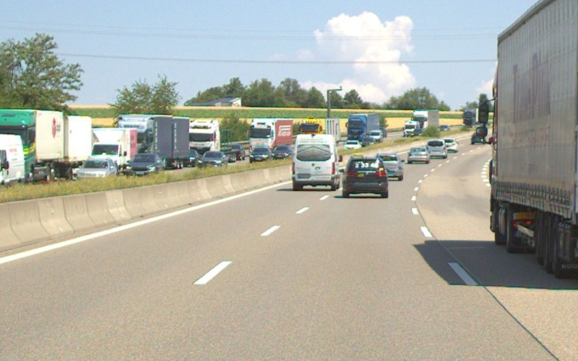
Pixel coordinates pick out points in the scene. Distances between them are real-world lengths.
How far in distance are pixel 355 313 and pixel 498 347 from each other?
4.16 meters

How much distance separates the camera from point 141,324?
20.4m

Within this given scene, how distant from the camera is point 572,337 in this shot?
19251 mm

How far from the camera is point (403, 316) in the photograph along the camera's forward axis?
21.6 meters

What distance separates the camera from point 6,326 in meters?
20.1

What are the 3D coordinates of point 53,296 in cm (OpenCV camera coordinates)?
(-271, 133, 2444)

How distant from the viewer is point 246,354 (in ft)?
56.8

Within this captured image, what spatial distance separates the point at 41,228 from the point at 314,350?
22.9 m

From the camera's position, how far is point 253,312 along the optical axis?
2235 cm

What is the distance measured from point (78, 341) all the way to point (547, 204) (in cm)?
1655

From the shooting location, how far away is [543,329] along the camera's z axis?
20.1m

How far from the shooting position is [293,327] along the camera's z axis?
66.7ft

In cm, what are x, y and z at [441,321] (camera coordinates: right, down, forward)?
(153, 140, 2114)

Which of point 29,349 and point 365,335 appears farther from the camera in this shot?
point 365,335

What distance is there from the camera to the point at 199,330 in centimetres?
1956

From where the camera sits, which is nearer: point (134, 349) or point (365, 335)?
point (134, 349)

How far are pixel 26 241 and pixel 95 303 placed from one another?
561 inches

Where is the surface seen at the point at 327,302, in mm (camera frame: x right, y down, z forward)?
(441, 1366, 23816)

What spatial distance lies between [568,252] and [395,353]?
13.2 metres

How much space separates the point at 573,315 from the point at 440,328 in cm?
241
